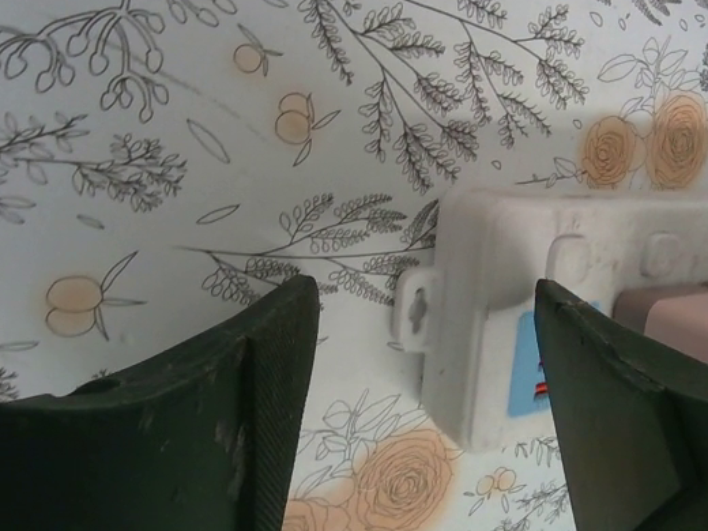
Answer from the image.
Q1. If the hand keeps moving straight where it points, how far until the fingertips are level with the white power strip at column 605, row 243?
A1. ~1.9 centimetres.

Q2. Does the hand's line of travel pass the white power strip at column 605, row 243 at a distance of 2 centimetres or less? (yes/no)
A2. No.

